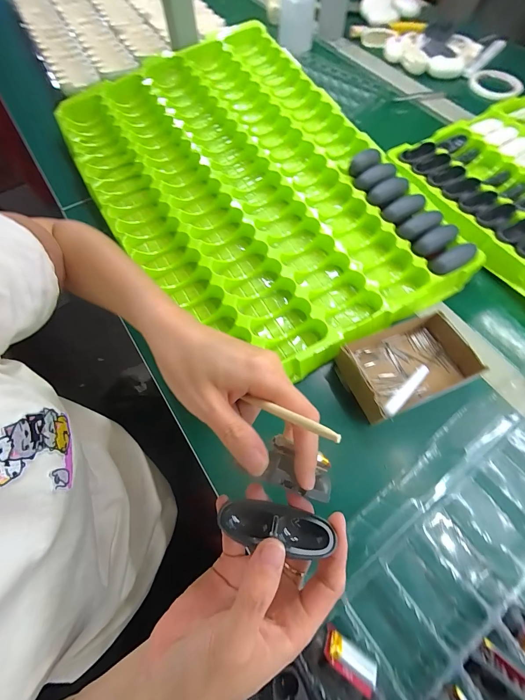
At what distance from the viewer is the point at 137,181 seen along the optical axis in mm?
434

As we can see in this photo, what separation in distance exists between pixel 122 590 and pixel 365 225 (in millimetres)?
509

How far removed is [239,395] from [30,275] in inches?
7.18

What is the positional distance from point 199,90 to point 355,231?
1.175 feet

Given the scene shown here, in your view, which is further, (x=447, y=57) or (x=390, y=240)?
(x=447, y=57)

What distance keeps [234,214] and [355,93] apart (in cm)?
40.9

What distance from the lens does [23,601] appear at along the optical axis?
0.587ft

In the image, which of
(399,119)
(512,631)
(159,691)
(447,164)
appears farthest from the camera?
(399,119)

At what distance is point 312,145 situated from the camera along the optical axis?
425mm

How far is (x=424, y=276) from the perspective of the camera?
0.36m

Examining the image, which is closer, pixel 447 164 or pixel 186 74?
pixel 447 164

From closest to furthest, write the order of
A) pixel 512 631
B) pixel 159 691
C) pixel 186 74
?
1. pixel 159 691
2. pixel 512 631
3. pixel 186 74

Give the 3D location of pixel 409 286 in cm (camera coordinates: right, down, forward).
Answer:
(18.4, -8.0, 37.2)

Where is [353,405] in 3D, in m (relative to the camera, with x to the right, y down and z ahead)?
(0.098, 0.060, 0.321)

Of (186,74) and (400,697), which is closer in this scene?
(400,697)

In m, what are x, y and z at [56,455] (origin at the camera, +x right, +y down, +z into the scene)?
(-0.146, 0.075, 0.212)

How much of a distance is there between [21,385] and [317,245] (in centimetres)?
33.1

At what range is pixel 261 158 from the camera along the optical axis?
419 mm

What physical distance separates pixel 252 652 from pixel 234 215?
1.336 ft

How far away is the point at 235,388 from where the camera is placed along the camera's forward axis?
0.17m

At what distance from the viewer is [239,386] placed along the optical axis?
0.17 m

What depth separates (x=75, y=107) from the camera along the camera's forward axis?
0.48 m

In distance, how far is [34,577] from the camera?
186 mm
